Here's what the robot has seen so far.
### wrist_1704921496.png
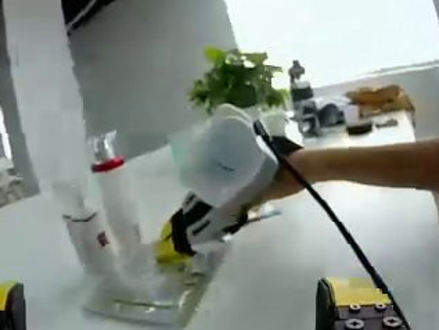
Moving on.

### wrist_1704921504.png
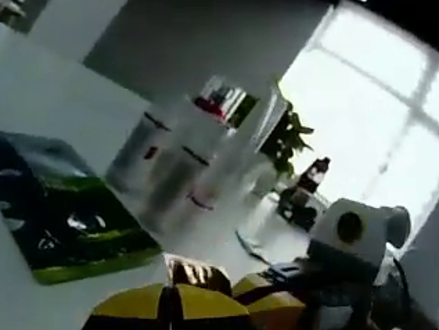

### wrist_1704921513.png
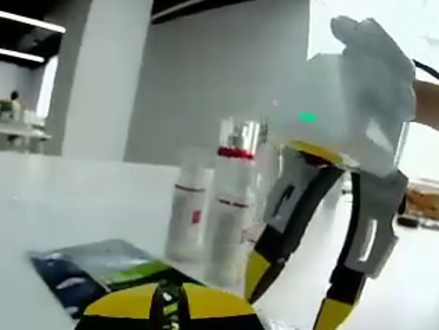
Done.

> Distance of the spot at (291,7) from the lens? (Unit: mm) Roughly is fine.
2508
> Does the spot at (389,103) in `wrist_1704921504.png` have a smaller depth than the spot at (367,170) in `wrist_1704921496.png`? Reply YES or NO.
NO
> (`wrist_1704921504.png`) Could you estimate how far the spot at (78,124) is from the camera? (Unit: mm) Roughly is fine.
375
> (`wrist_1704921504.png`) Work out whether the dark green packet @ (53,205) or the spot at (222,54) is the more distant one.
spot at (222,54)
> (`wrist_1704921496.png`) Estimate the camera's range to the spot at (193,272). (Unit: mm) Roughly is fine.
308
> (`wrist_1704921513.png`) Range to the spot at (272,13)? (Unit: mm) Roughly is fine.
2627
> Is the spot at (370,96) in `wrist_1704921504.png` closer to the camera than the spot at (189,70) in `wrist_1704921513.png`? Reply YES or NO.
YES
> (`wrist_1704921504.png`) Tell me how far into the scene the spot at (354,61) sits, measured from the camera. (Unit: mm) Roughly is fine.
2254
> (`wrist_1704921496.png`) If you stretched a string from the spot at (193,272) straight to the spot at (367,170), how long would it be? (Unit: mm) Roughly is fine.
213
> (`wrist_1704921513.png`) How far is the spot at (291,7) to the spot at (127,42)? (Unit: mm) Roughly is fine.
1680
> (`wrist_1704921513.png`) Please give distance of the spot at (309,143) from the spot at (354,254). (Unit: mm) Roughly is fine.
82
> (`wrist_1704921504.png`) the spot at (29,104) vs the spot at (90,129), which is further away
spot at (90,129)
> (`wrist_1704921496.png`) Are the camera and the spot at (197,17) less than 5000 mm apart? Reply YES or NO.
YES
